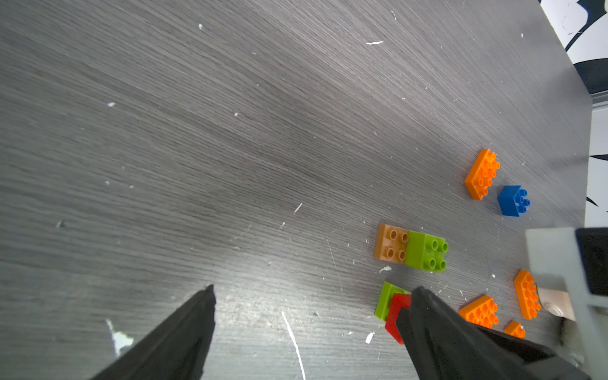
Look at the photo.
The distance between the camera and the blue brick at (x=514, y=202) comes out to 30.4 cm.
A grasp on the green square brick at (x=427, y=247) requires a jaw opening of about 3.6 cm.
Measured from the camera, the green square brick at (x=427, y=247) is 19.9 cm away.
